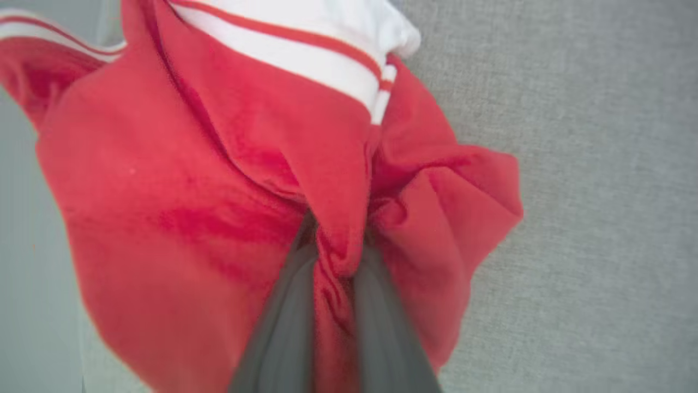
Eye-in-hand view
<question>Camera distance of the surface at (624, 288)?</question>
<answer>around 12.8 centimeters</answer>
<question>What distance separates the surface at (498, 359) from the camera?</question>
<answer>around 13.8 centimeters</answer>
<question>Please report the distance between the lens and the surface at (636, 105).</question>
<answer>around 12.4 centimeters</answer>
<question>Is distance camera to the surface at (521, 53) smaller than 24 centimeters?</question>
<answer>yep</answer>
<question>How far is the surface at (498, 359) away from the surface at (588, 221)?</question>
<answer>around 8.5 centimeters</answer>
